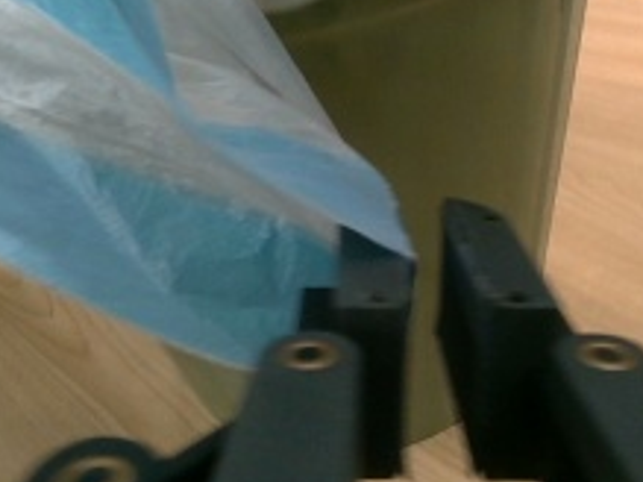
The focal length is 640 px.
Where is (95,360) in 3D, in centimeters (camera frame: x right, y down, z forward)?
(-10.2, 5.4, 30.0)

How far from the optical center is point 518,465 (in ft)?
0.256

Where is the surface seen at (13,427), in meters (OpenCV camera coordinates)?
(-0.129, 0.078, 0.280)

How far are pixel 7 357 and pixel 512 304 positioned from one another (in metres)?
0.298

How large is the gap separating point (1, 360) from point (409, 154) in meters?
0.249

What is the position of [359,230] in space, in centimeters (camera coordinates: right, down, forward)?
(0.6, -0.2, 9.8)

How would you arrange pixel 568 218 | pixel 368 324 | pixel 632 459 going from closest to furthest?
pixel 632 459 → pixel 368 324 → pixel 568 218

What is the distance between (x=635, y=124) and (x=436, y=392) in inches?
9.10

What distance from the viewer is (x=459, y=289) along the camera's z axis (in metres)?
0.086

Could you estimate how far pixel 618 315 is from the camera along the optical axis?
25.9 centimetres

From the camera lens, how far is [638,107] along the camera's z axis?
0.369 metres

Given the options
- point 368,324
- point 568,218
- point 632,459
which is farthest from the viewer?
point 568,218

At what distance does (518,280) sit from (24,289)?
1.075 feet

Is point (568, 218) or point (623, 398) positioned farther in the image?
point (568, 218)

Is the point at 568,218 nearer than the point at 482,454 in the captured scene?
No

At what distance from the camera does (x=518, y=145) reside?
165 millimetres

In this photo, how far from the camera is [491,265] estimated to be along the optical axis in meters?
0.083

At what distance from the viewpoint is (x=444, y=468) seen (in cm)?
22.6

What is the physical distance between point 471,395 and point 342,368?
0.023 metres

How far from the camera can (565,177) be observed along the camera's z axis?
1.094 feet

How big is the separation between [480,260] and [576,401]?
2.8 centimetres

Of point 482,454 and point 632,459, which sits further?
point 482,454

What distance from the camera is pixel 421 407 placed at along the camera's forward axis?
0.733ft
